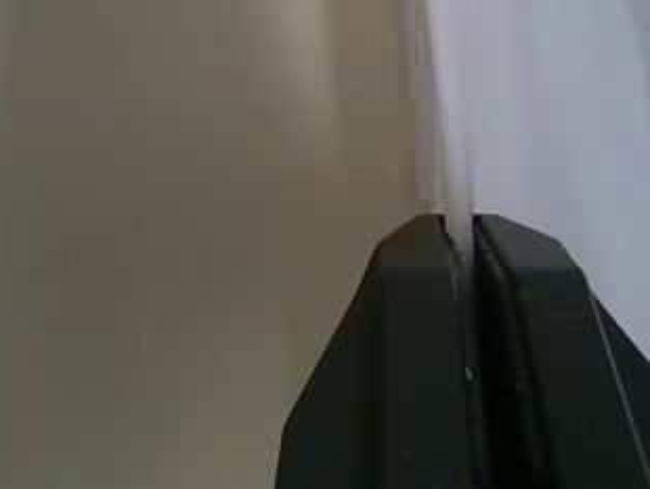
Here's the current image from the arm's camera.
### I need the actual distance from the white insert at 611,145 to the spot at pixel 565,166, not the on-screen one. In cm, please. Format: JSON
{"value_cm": 1.3}

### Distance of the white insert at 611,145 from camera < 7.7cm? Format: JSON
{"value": false}

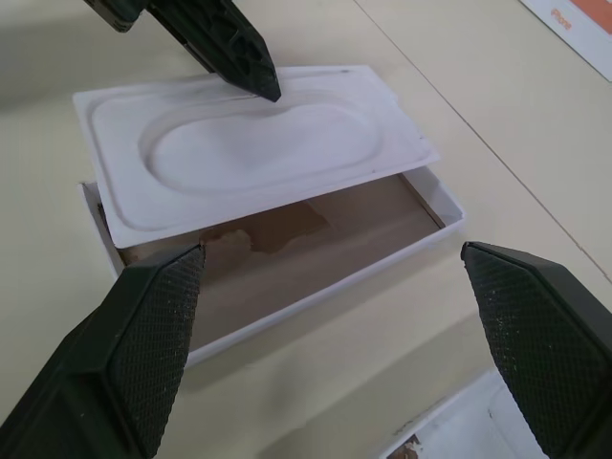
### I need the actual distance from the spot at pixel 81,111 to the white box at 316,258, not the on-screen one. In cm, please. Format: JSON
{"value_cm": 13.2}

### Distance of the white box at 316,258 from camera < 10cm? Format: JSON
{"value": false}

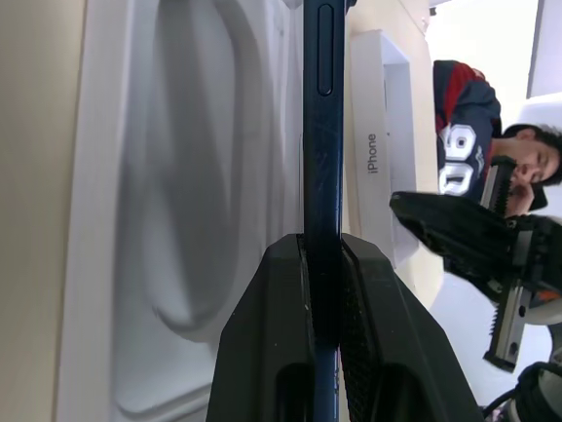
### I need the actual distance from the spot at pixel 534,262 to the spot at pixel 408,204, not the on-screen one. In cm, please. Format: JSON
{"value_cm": 7.2}

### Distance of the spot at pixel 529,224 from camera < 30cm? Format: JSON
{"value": true}

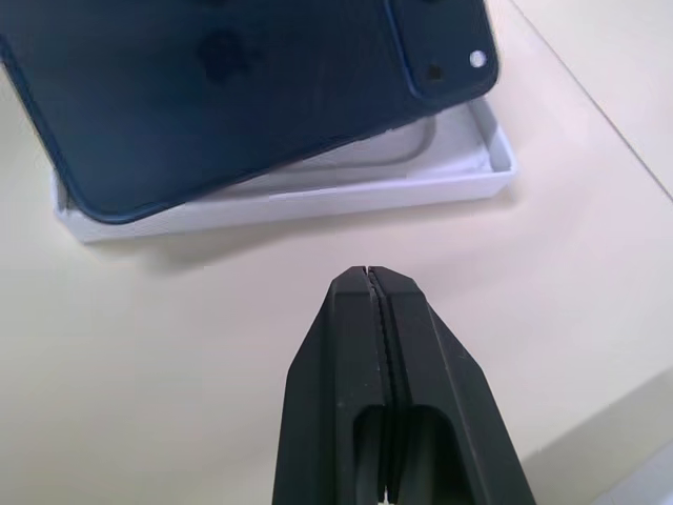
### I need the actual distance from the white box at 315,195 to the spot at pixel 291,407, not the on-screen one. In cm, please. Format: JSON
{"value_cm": 12.7}

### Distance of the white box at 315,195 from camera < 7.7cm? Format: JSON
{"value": false}

